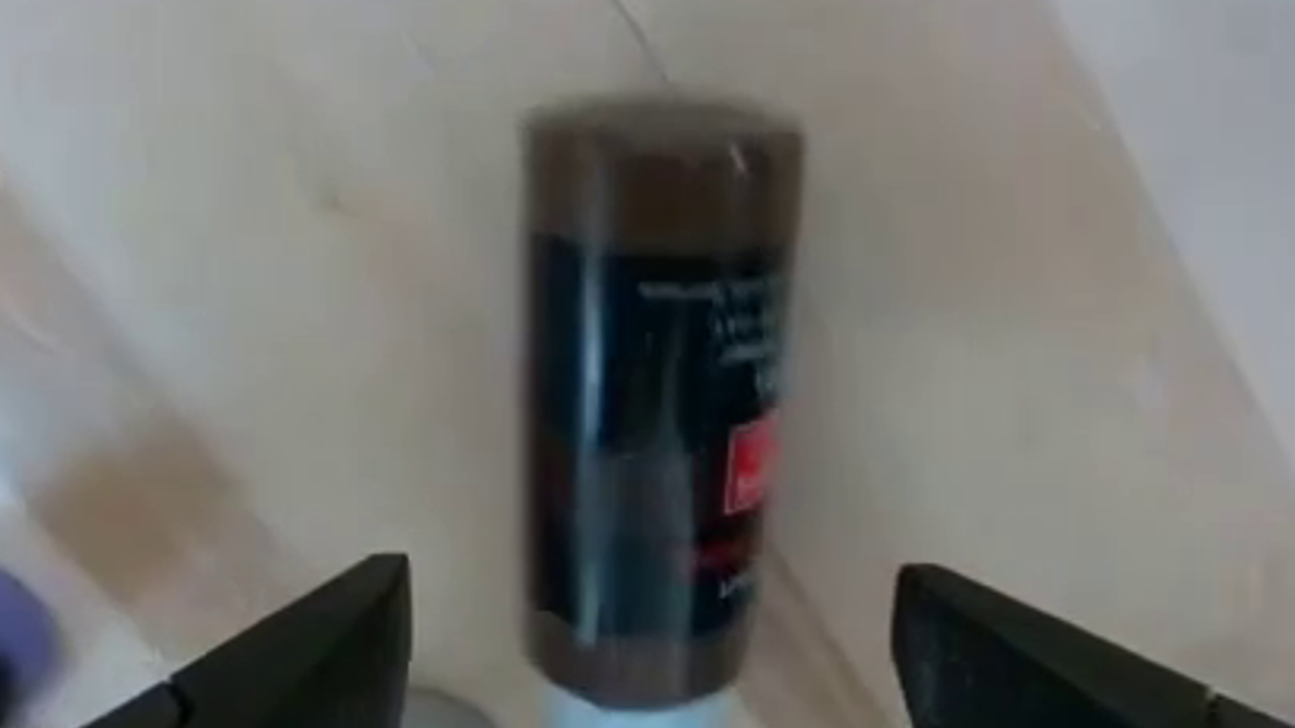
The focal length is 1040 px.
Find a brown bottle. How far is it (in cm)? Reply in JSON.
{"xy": [647, 413], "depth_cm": 11.9}
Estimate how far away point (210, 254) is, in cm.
15.7
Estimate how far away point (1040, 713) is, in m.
0.08
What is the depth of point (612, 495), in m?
0.12
